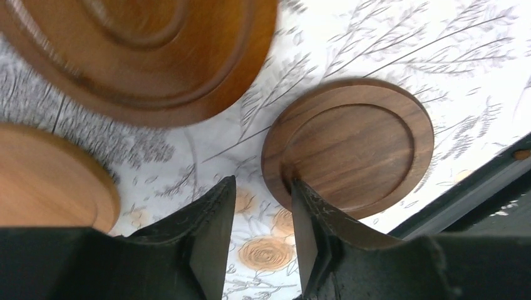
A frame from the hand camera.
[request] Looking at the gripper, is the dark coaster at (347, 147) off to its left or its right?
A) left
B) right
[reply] B) right
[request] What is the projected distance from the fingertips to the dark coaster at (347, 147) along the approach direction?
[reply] 1.0cm
